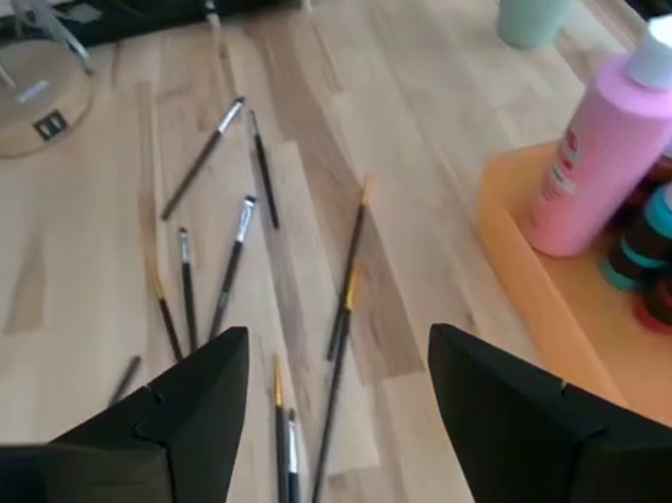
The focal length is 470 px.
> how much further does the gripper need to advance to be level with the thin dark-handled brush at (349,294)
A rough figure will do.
Along the gripper's pointing direction, the thin dark-handled brush at (349,294) lies ahead of the fingertips by 21 centimeters.
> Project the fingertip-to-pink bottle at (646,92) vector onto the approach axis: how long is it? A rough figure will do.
Ignoring sideways offset, the pink bottle at (646,92) is ahead of the fingertips along the tool axis by 14 centimeters.
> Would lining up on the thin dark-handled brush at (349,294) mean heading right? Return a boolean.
True
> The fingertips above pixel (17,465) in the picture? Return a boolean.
True.
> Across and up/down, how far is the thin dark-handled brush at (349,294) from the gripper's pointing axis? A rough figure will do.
To line the gripper up with the thin dark-handled brush at (349,294) in its own frame, it should move 2 centimeters right and 9 centimeters down.
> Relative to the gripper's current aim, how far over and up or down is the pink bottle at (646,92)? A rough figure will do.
Aligning the claw with the pink bottle at (646,92) in the tool frame takes 15 centimeters right and 5 centimeters up.
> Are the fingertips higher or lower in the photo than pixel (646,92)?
The fingertips are lower in the photo.
